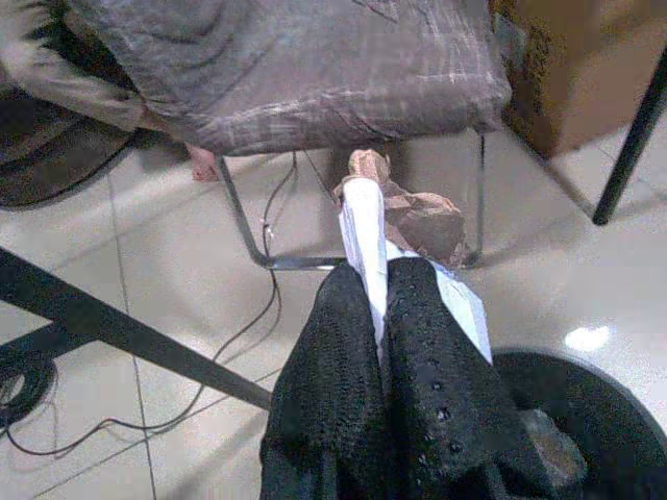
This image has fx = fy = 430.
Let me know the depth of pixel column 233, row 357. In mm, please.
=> 838 mm
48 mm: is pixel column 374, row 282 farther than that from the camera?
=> yes
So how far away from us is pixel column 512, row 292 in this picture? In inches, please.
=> 30.8 in
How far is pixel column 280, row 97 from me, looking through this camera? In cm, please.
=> 56.2 cm
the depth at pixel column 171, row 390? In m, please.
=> 0.834 m
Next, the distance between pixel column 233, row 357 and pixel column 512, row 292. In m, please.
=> 0.542 m
